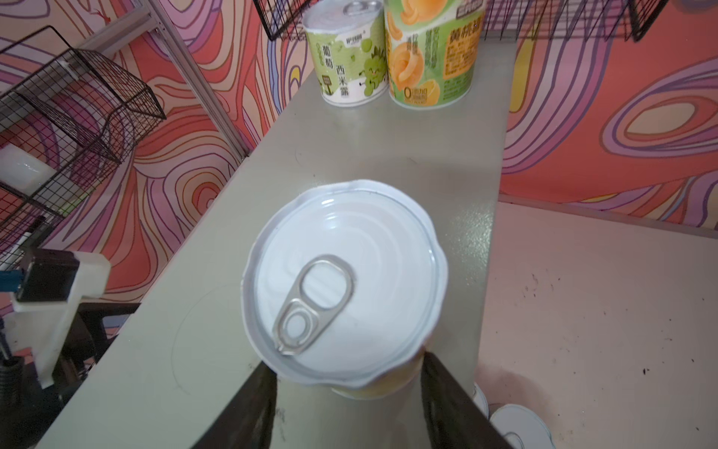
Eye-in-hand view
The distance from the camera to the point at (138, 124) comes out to 585 mm.
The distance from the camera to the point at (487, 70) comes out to 231 mm.
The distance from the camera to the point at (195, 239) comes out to 198 mm.
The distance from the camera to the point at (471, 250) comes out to 148 mm.
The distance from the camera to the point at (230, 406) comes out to 69 mm.
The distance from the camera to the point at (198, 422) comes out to 131 mm.
